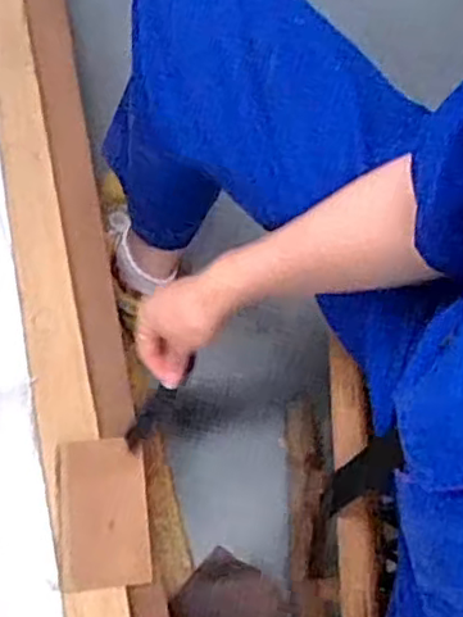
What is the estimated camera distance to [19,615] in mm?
641

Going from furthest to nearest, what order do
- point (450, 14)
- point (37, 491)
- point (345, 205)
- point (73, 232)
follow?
point (450, 14) → point (73, 232) → point (37, 491) → point (345, 205)

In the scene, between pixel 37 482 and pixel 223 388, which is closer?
pixel 37 482

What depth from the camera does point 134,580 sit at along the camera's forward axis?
66.6 centimetres

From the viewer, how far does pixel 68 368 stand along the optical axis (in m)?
0.730

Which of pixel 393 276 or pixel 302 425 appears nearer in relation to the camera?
pixel 393 276

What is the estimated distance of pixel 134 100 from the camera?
2.258 ft

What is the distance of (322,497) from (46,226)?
43.3cm

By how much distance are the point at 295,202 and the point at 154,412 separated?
1.161 feet

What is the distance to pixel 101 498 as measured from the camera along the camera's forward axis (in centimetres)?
68.4

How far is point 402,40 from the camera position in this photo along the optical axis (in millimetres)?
2231

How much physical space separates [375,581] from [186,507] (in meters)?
0.340

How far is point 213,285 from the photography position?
567 mm

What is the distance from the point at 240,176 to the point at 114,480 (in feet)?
0.964

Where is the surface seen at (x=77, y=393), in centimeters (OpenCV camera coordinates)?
(-14.6, 8.0, 72.2)

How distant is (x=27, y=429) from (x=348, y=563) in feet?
1.030

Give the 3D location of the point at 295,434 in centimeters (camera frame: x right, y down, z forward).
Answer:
(7.5, 14.8, 90.3)

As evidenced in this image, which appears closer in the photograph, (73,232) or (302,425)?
(73,232)

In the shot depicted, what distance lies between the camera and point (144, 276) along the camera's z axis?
873 millimetres

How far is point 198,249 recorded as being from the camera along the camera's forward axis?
34.15 inches

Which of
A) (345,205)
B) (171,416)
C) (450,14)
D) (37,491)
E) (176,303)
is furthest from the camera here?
(450,14)

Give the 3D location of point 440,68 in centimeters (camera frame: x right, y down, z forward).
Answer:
(57.4, -66.0, 212.3)

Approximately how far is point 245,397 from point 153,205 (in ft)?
0.881
